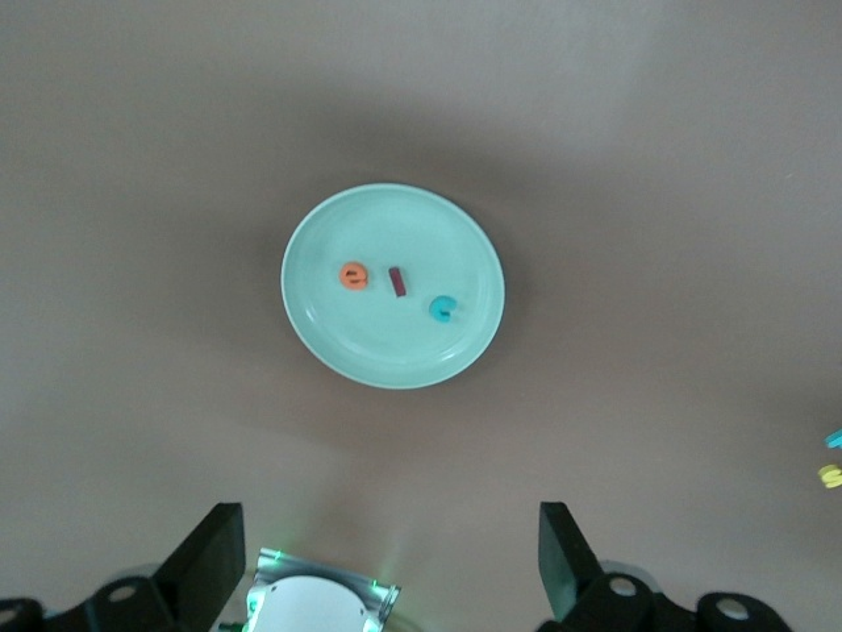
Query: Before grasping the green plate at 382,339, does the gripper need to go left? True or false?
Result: True.
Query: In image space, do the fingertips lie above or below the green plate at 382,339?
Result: Below.
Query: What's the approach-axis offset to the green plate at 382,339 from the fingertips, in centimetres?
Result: 33.3
